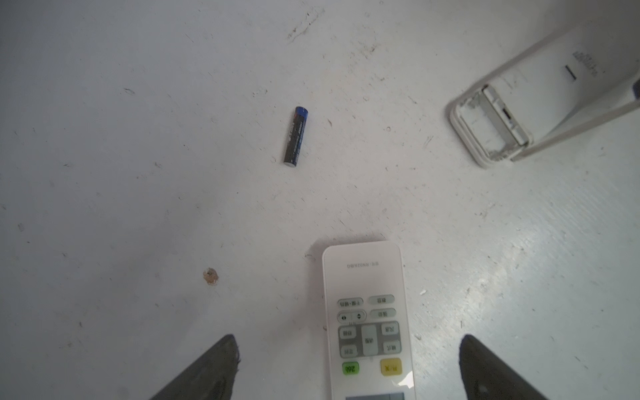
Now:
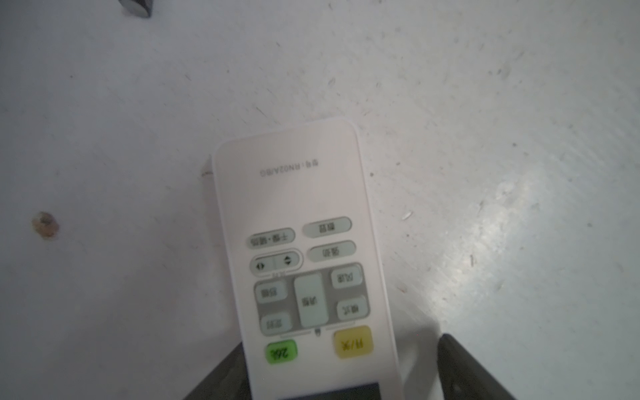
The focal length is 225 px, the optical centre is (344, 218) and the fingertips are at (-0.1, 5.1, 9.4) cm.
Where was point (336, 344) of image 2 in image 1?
[382, 367]
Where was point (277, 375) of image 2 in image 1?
[347, 382]
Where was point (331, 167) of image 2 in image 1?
[385, 267]
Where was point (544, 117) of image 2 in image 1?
[507, 242]
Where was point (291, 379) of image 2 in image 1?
[355, 385]
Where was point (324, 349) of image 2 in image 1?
[375, 369]
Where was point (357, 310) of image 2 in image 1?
[394, 348]
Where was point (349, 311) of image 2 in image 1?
[390, 349]
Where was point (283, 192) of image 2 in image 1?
[359, 278]
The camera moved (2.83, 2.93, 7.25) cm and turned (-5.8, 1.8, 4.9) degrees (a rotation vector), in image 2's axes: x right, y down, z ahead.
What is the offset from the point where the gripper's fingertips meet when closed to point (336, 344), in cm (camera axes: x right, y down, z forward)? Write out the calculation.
Same point in image 1: (382, 367)
Lens distortion: small
Without the rotation = (382, 367) rotated by (5.8, -1.8, -4.9) degrees = (384, 332)
Disparity in x = 384 − 336 = 48 px
Pixels from centre = 384 − 344 = 40 px
Depth = (focal length × move right − pixels from centre × move ahead) / disparity = (225 × 2.83 − 40 × 7.25) / 48 = (636.75 − 290) / 48 = 346.75 / 48 = 7.2 cm
Right of the camera ≈ -0.3 cm
Down from the camera ≈ 3.8 cm
From the fingertips = (right, down, depth) − fingertips = (-0.3, 3.8, 7.2) − (-0.1, 5.1, 9.4) = (-0.2, -1.3, -2.2) cm
Between the fingers? no
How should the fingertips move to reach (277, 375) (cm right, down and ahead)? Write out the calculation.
Same point in image 1: (347, 382)
Lens distortion: small
Without the rotation = (347, 382) rotated by (5.8, -1.8, -4.9) degrees = (352, 349)
Disparity in x = 352 − 277 = 75 px
Pixels from centre = 352 − 344 = 8 px
Depth = (focal length × move right − pixels from centre × move ahead) / disparity = (225 × 2.83 − 8 × 7.25) / 75 = (636.75 − 58) / 75 = 578.75 / 75 = 7.7 cm
Right of the camera ≈ -2.4 cm
Down from the camera ≈ 5.0 cm
From the fingertips = (right, down, depth) − fingertips = (-2.4, 5.0, 7.7) − (-0.1, 5.1, 9.4) = (-2.3, -0.1, -1.7) cm
Between the fingers? maybe
